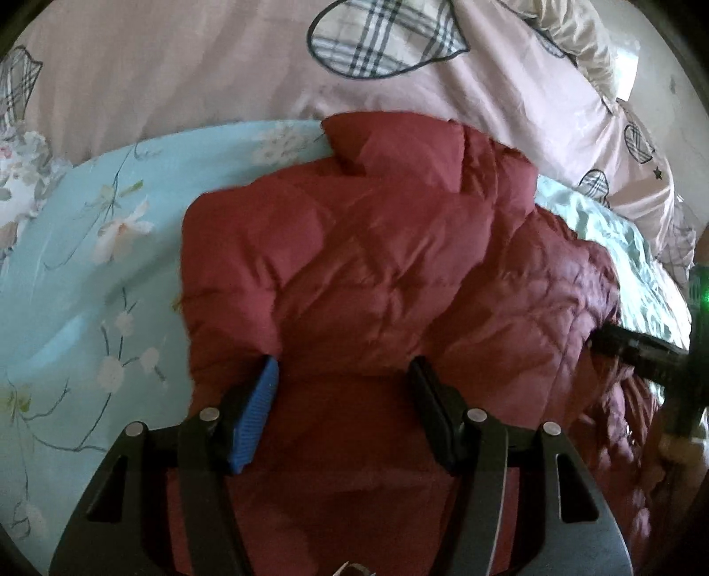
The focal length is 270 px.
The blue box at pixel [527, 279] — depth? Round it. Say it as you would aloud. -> not found
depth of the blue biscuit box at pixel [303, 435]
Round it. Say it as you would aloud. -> not in this picture
Between pixel [289, 367] and pixel [281, 70], how much farther out is the latter? Round it. Say it as you would aloud. -> eleven centimetres
Which has the larger distance to the camera, pixel [477, 169] or pixel [312, 252]? -> pixel [477, 169]
